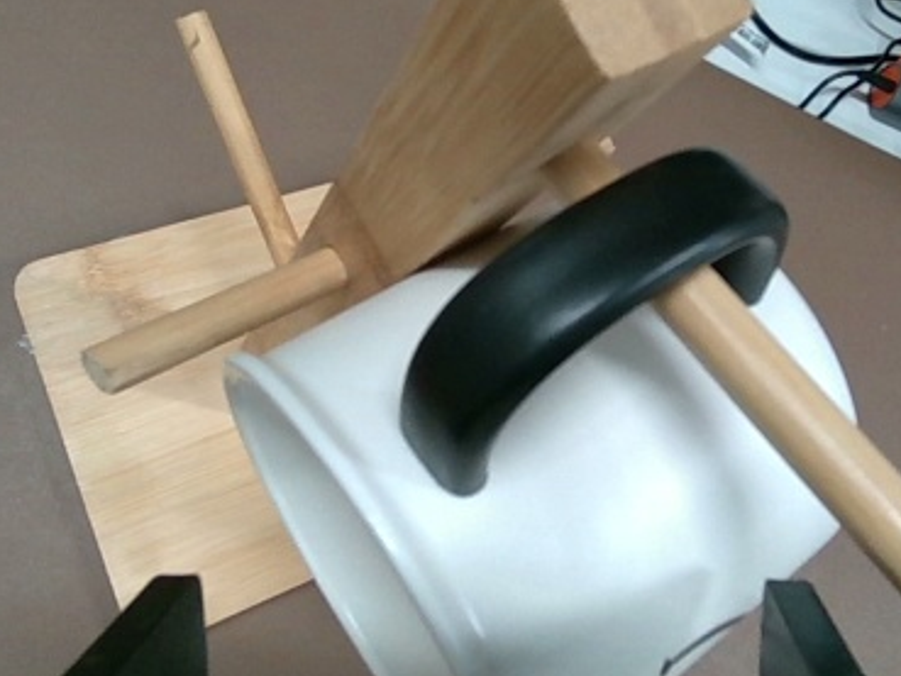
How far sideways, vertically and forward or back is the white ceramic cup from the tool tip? right by 0.7 centimeters; up by 1.7 centimeters; back by 3.1 centimeters
